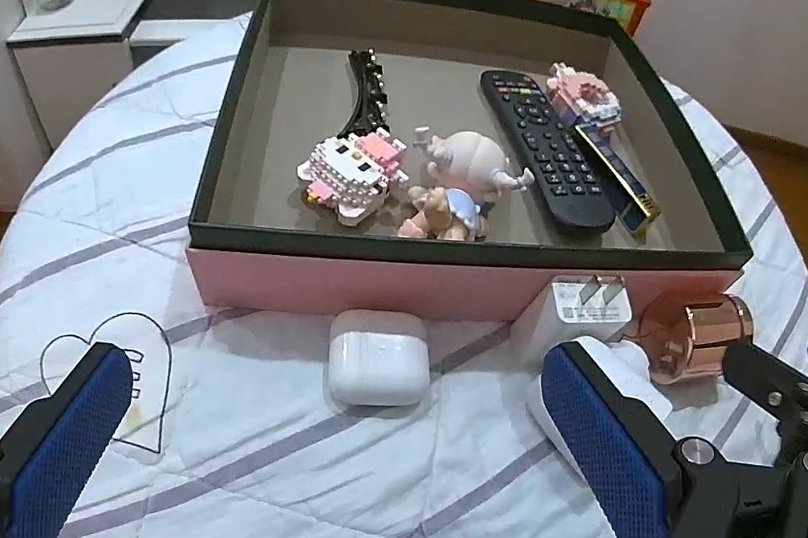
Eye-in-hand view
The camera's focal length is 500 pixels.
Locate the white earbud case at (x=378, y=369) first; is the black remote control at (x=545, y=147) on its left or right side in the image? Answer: right
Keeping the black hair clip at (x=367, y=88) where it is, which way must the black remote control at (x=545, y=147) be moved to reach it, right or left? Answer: left
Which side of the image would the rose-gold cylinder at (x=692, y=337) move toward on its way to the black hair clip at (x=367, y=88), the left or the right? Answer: left
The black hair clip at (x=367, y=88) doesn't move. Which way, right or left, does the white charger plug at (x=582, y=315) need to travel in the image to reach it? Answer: left
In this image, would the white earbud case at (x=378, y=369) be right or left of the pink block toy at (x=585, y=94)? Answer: left
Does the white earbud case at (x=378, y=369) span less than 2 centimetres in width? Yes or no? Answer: No.
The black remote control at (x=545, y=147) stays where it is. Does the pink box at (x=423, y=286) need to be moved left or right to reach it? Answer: right
